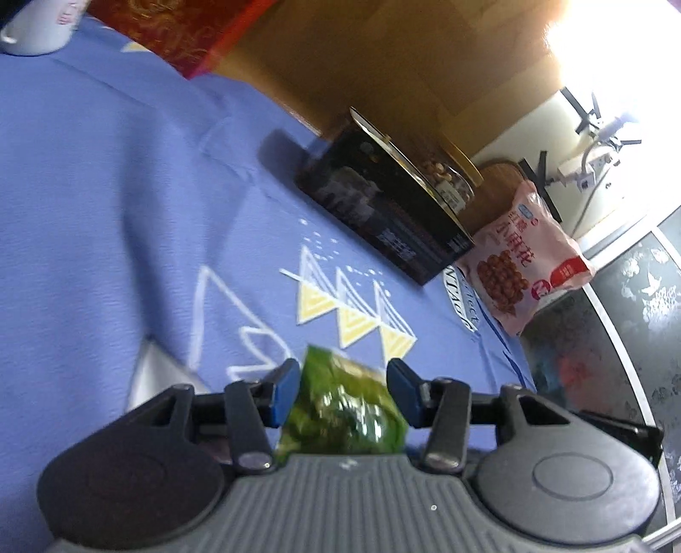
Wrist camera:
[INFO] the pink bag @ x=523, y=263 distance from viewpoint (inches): 21
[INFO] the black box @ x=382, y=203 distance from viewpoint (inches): 12
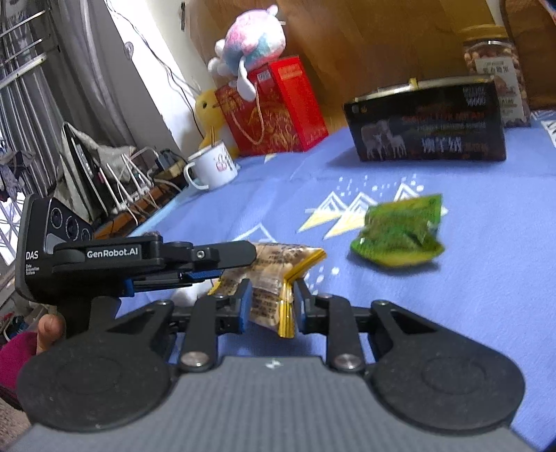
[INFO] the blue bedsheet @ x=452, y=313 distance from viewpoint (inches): 4
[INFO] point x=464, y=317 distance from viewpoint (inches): 4
